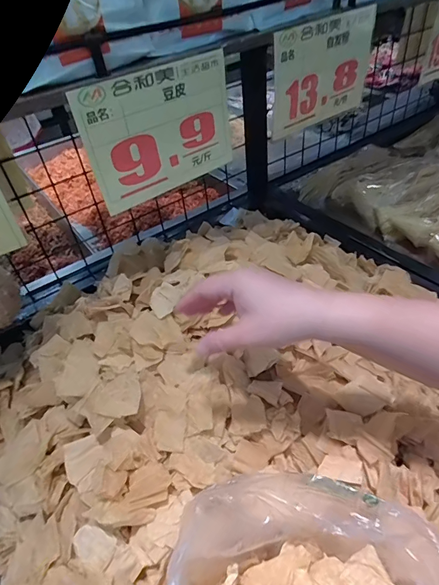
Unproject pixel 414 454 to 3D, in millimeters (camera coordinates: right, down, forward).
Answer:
(238, 198, 478)

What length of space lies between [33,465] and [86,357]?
151mm

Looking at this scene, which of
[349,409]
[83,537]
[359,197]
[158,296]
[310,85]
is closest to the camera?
[83,537]

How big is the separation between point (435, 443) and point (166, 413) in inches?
12.98

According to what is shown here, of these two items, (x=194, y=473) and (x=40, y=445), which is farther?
(x=40, y=445)

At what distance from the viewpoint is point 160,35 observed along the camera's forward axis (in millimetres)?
464

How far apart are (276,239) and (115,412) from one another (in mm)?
457

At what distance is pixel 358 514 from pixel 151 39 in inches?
20.77

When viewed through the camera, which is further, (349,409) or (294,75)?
(294,75)

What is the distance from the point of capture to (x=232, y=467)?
0.431 meters

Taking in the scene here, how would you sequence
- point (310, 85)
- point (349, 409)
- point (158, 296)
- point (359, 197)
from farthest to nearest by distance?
1. point (359, 197)
2. point (310, 85)
3. point (158, 296)
4. point (349, 409)

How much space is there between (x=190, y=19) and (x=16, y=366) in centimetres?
60.8

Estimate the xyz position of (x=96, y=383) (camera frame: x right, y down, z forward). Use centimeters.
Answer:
(-15.9, 11.8, 50.6)

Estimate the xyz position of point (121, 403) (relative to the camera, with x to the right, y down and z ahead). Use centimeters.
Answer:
(-11.4, 12.9, 45.5)

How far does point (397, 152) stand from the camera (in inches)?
44.20

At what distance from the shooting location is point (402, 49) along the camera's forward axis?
116.4 cm

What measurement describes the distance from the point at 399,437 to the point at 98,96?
0.541 meters

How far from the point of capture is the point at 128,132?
0.484 metres

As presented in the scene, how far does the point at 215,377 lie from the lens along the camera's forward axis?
0.482m

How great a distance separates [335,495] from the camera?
0.305 meters

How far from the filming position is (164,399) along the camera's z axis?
466 mm

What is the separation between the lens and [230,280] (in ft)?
1.131

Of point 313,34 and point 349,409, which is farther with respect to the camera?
point 313,34
